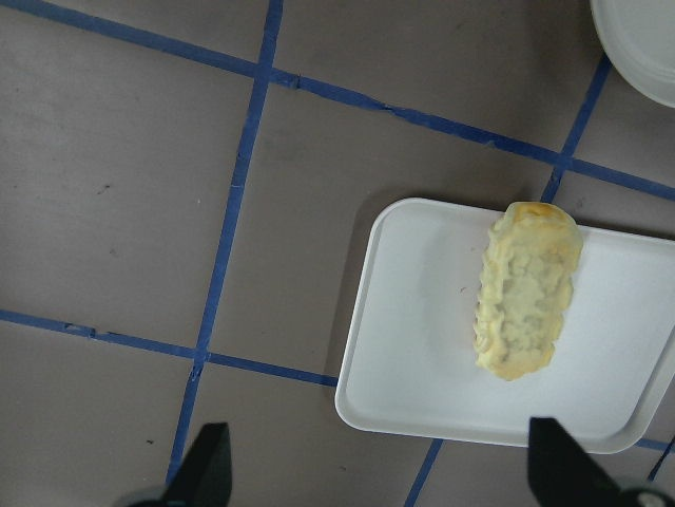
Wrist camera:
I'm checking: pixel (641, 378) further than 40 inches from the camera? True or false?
False

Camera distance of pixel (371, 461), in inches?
18.6

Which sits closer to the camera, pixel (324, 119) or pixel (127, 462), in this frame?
pixel (324, 119)

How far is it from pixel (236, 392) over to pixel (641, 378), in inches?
14.7

